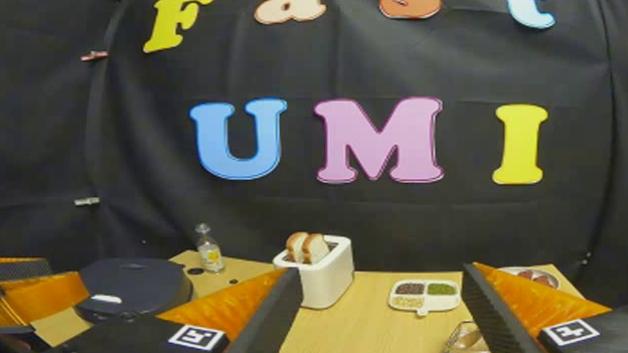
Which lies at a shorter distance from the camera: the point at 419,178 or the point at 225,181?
The point at 419,178

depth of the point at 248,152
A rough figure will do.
Roughly 0.91 m

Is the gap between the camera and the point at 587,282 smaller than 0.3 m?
No

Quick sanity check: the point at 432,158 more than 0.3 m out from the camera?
Yes

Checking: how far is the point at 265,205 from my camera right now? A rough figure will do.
Roughly 0.93 m

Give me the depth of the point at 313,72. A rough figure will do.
Roughly 0.82 m

